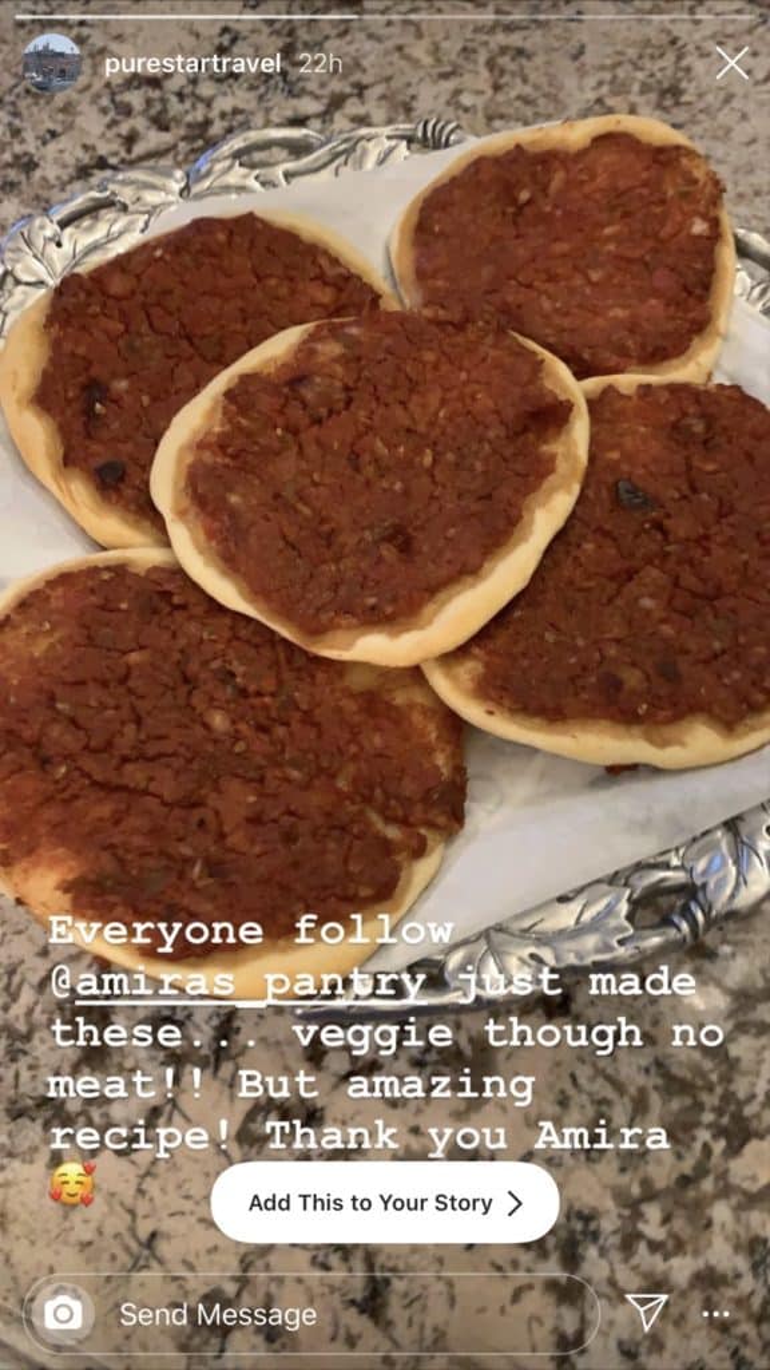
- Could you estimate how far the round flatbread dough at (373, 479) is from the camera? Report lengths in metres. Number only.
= 0.458
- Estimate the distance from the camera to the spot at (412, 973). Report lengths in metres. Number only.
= 0.443
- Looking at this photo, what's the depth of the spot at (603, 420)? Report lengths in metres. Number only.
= 0.477
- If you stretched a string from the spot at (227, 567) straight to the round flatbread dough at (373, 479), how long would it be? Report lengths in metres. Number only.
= 0.051
